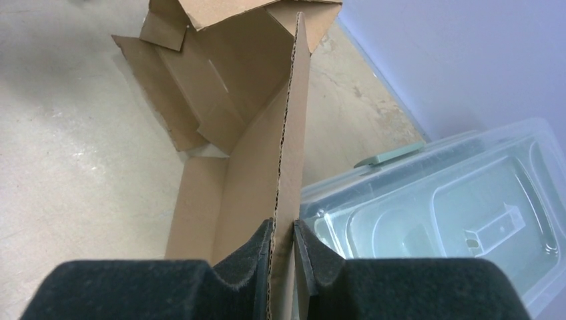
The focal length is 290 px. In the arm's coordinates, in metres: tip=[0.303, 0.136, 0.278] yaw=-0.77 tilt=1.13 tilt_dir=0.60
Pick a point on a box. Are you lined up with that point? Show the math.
Box: at (219, 59)
Spot straight below the gripper: (284, 215)
Error right in the image ~ -0.006 m
Error up in the image ~ 0.241 m
Image right, in the arm's axes = (cos(yaw), sin(yaw)) = (cos(-0.77), sin(-0.77)) = (0.718, -0.696)
Image up, in the arm's axes = (-sin(yaw), cos(yaw)) = (0.696, 0.718)
Move = error right * image right + error up * image up = -0.006 * (0.718, -0.696) + 0.241 * (0.696, 0.718) = (0.163, 0.177) m
Goal = tip + move = (0.303, 0.136) + (0.163, 0.177) = (0.466, 0.313) m
Distance to move = sqrt(0.163**2 + 0.177**2) = 0.241 m
Lined up (within 0.02 m)? 0.241 >= 0.02, so no
